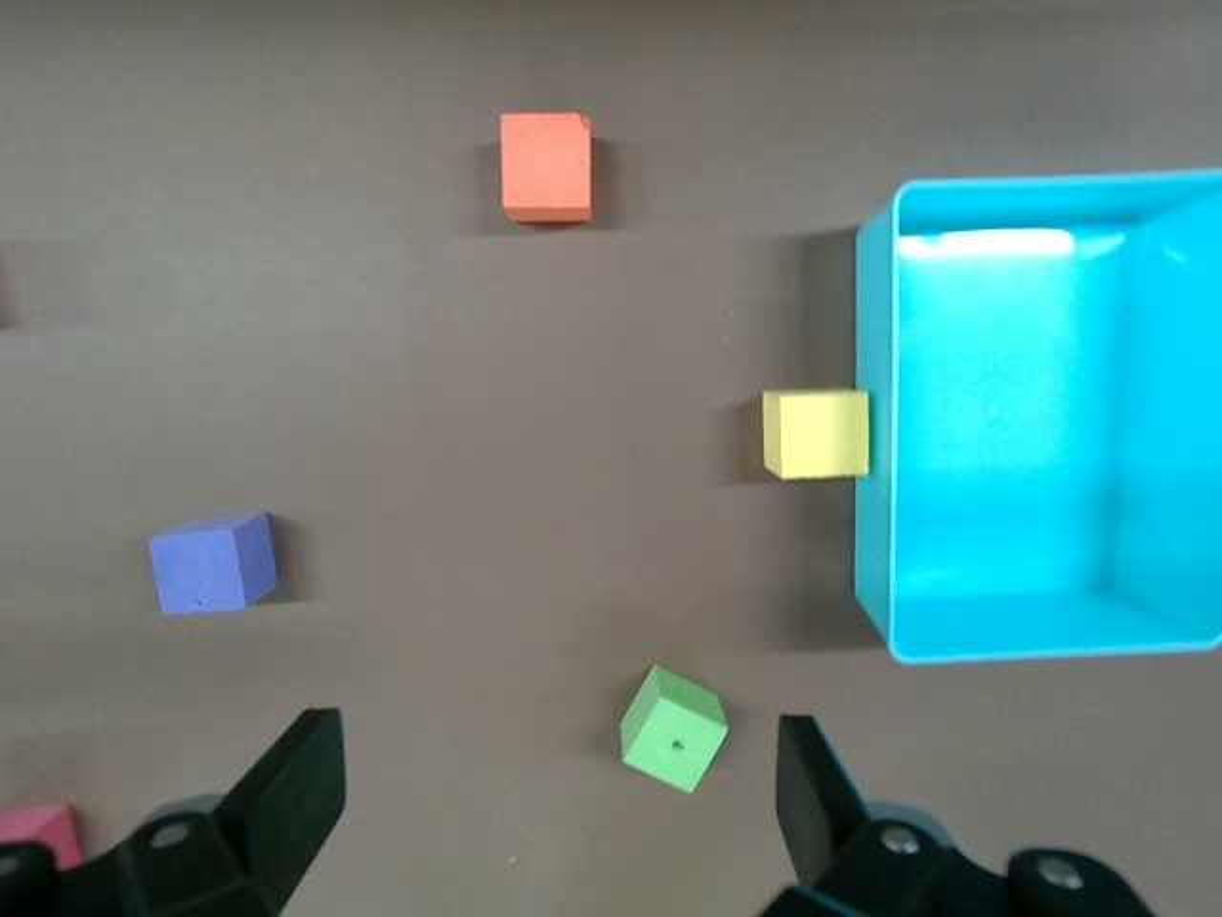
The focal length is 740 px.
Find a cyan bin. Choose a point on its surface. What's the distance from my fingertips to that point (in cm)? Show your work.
Where the fingertips would meet: at (566, 730), depth: about 16.4 cm
Cyan bin: at (1012, 623), depth: about 55.3 cm
Ahead = object depth - fingertip depth = 55.3 - 16.4 = 38.9 cm
Right of the fingertips: about 31.0 cm
Down from the fingertips: about 6.3 cm
Distance = sqrt(ahead^2 + right^2 + down^2) = sqrt(38.9^2 + 31.0^2 + 6.3^2) = 50.1 cm
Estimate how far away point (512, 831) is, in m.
0.633
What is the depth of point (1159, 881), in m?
0.651
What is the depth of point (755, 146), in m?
0.556
